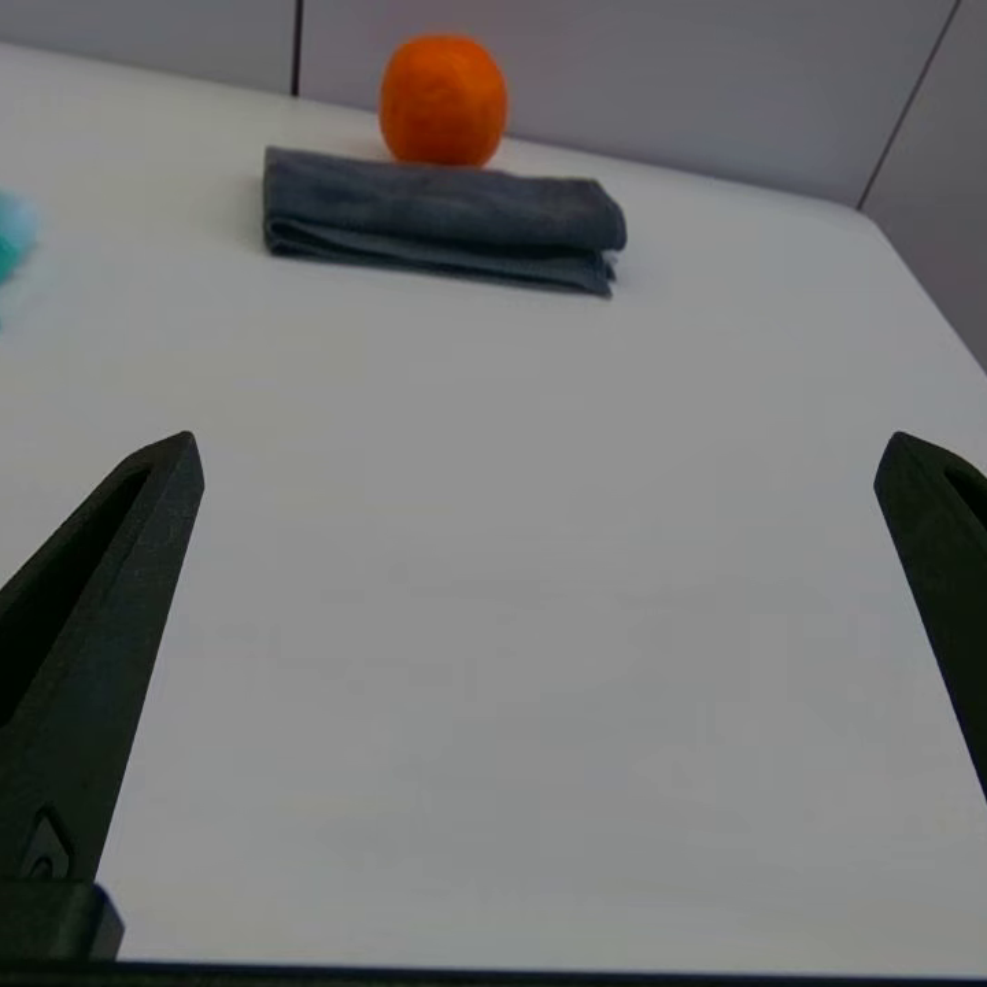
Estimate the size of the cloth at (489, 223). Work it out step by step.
Physical span ≈ 17.8 cm
Edge pixels: (264, 195), (623, 241)
Apparent span = √((623 - 264)² + (241 - 195)²) = 362 px
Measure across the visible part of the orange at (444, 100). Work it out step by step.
Physical span ≈ 7.0 cm
Edge pixels: (380, 100), (506, 100)
Apparent span = 506 - 380 = 126 px
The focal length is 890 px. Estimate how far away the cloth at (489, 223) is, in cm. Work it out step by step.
Depth = focal length · physical span / apparent span = 890 · 17.8 / 362 = 43.8 cm
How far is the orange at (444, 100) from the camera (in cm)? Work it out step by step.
Depth = focal length · physical span / apparent span = 890 · 7.0 / 126 = 49.4 cm
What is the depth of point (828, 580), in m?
0.305
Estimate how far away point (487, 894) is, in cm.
20.1
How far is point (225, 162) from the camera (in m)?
0.495
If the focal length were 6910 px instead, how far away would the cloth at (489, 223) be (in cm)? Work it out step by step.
Depth = focal length · physical span / apparent span = 6910 · 17.8 / 362 = 339.8 cm
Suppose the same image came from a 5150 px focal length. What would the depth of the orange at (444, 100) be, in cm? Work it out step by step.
Depth = focal length · physical span / apparent span = 5150 · 7.0 / 126 = 286.1 cm
